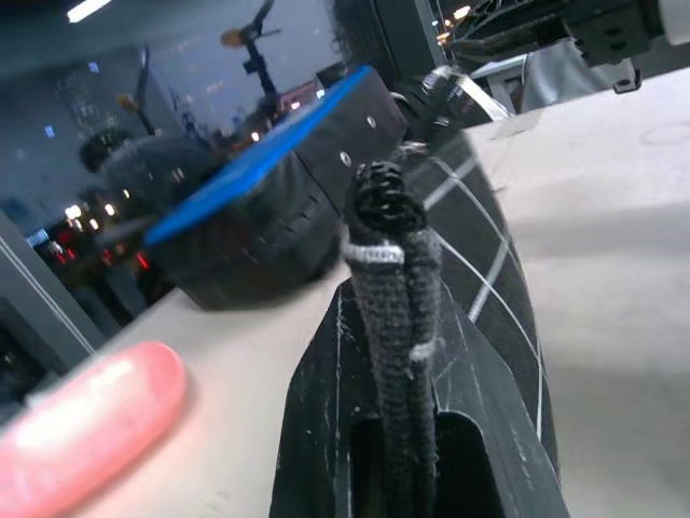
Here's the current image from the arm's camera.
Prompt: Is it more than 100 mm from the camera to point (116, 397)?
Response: Yep

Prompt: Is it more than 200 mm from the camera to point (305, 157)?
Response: Yep

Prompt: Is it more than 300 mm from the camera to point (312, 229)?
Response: Yep

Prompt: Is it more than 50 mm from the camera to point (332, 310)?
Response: Yep

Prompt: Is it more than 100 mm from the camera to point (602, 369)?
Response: Yep

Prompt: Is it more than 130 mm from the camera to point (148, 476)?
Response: Yep

